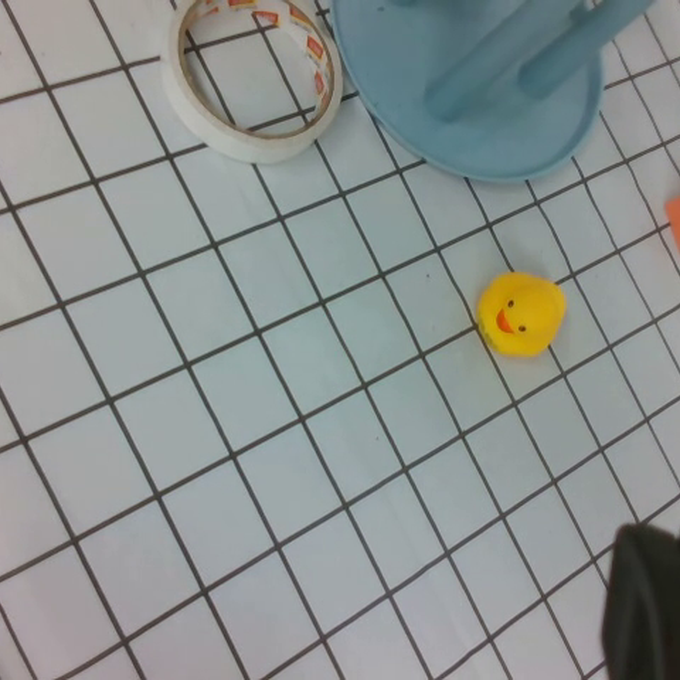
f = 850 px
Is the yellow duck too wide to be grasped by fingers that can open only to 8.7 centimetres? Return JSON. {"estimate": false}
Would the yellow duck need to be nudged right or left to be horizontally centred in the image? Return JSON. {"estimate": "left"}
